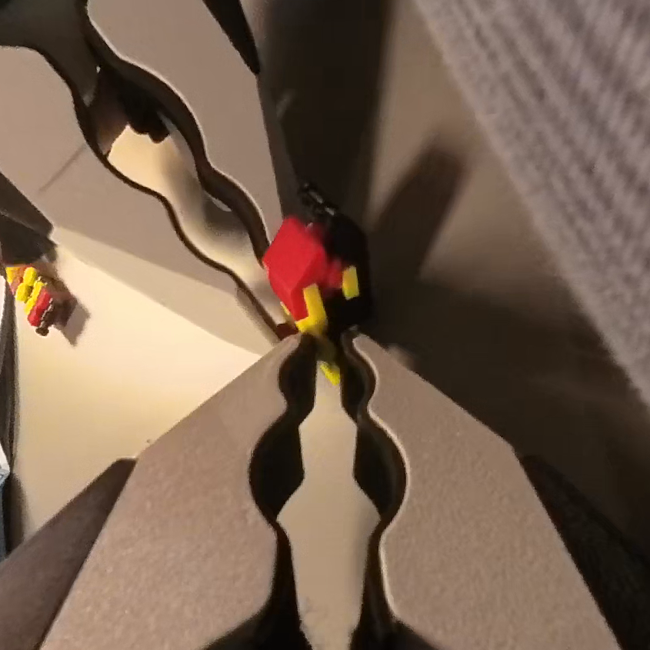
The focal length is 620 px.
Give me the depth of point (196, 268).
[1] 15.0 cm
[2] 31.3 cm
[1] 15.0 cm
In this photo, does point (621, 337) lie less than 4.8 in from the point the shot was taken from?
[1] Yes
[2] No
[1] Yes
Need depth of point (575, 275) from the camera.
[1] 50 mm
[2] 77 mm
[2] 77 mm
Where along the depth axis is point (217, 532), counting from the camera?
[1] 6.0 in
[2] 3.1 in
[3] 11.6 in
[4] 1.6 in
[2] 3.1 in
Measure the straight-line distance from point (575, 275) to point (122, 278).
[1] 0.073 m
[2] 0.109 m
[2] 0.109 m
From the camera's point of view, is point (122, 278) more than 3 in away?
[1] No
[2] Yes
[2] Yes
